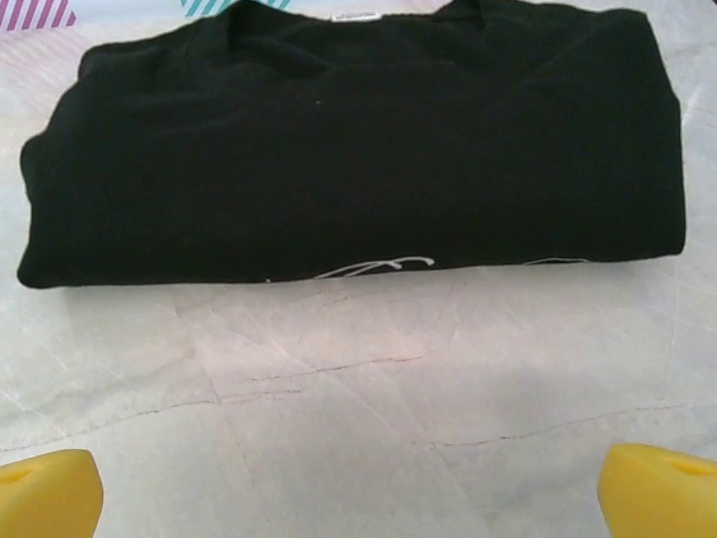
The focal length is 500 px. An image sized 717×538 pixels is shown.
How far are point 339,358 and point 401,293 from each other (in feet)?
0.13

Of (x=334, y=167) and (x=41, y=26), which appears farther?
(x=41, y=26)

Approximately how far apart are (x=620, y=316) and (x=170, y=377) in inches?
6.73

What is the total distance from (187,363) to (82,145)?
0.10 meters

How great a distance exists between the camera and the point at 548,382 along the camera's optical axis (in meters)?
0.17

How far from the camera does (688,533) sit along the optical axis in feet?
0.23

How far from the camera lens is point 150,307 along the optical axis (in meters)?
0.20

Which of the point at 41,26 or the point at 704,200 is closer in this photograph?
the point at 704,200

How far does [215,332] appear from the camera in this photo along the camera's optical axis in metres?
0.19

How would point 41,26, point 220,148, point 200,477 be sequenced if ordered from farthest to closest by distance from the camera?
point 41,26 → point 220,148 → point 200,477

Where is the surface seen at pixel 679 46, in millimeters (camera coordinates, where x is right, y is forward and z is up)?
(198, 318, 137)

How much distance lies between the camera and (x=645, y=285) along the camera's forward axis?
0.20m

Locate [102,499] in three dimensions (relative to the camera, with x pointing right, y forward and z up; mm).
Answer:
(-50, 93, -45)

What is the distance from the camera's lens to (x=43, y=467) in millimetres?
78

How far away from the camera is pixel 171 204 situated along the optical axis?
18.7cm

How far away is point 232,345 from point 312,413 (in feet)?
0.14

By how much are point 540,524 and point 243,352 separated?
4.49 inches

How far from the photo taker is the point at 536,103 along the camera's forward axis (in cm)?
19.6

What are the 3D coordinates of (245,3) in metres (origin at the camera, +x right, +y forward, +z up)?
(-0.062, 0.274, 0.145)

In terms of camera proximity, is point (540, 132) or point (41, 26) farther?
point (41, 26)

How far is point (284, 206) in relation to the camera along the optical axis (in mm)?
185

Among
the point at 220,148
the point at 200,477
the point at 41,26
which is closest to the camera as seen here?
the point at 200,477

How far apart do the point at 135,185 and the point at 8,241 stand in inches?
3.83
